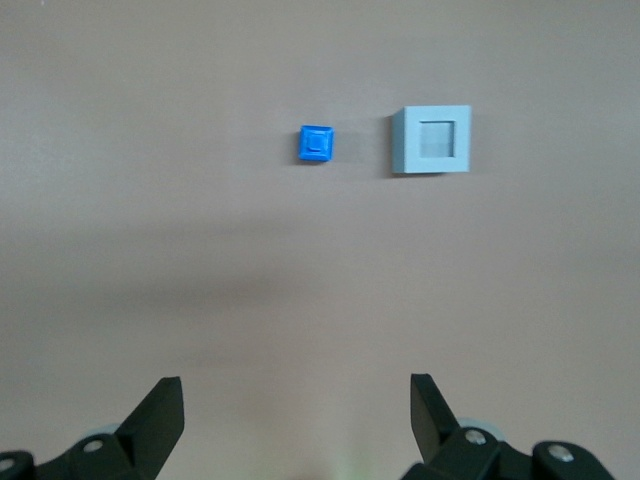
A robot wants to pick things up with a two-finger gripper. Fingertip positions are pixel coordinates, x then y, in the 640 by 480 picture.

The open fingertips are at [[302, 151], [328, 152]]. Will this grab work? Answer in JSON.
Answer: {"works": false, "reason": "too_narrow"}

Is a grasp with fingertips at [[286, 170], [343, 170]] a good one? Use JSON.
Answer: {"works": false, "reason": "slips"}

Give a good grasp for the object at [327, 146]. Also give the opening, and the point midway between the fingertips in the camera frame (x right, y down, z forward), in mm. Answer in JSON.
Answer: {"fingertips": [[292, 143], [338, 146]], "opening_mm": 67, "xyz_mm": [-13, -139, 559]}

